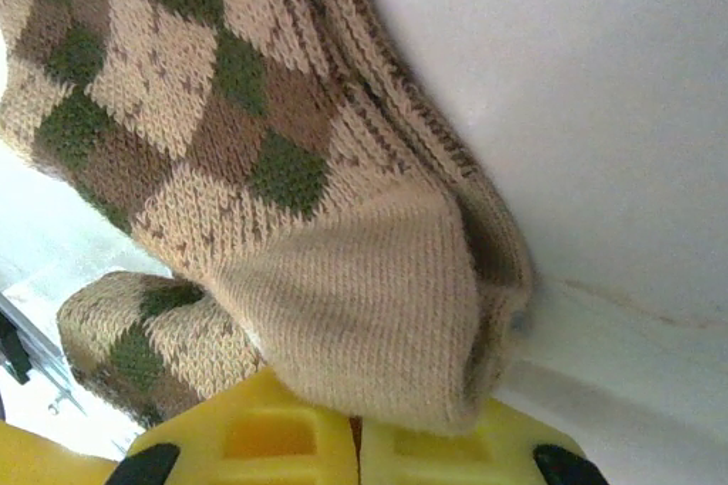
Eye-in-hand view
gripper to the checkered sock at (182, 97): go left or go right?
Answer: Left
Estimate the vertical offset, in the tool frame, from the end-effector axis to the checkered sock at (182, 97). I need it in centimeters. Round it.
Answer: Up: 4 centimetres
